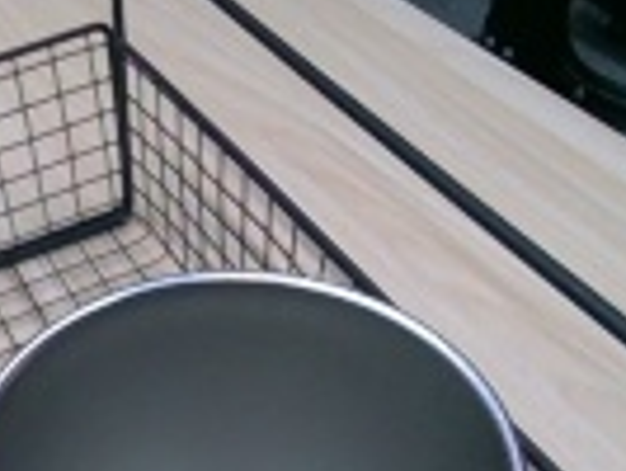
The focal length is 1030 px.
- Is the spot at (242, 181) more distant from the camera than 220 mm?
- yes
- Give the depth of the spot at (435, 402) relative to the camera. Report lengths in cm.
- 18.1 cm
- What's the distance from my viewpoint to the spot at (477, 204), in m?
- 0.202 m
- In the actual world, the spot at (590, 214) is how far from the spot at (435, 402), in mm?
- 233 mm
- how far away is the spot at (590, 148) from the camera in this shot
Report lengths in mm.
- 431 mm
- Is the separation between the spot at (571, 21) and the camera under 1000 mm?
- no
